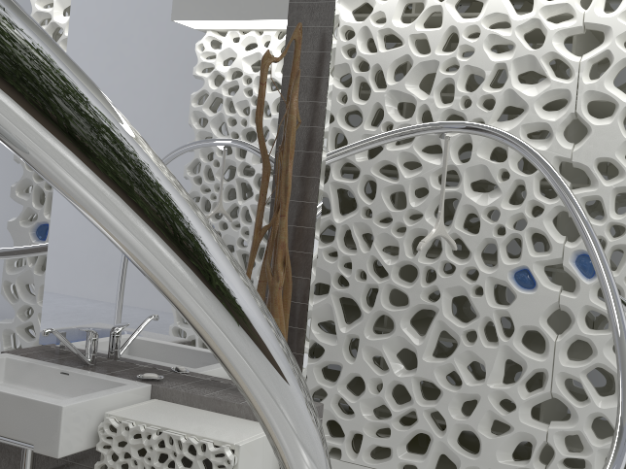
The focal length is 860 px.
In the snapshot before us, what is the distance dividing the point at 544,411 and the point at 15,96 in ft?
15.8

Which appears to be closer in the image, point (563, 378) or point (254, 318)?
point (254, 318)

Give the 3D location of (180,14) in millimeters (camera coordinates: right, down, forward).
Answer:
(-455, -758, 2954)

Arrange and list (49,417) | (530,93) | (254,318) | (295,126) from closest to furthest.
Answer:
(254,318), (49,417), (295,126), (530,93)

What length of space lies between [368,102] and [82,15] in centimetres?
225

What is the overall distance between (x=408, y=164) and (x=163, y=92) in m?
2.64

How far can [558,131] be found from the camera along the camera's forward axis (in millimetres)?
4565

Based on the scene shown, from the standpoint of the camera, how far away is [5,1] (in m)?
0.43

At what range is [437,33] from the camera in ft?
16.0

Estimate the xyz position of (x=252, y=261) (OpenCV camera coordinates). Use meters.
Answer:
(-0.20, 0.09, 2.81)

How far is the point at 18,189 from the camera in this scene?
644cm

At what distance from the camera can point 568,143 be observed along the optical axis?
456cm

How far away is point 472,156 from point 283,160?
226cm

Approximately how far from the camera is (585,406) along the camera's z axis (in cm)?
449

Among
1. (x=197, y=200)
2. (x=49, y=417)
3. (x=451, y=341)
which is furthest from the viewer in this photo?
(x=451, y=341)

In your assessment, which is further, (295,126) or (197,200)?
(197,200)

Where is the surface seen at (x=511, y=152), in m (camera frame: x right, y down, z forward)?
(1.09, -0.45, 4.67)

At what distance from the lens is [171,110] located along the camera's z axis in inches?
117

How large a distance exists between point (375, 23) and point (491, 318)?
1868mm

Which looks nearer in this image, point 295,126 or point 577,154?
point 295,126

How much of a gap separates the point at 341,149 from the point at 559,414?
2239mm

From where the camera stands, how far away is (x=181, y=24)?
295cm

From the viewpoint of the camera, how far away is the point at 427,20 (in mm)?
5032
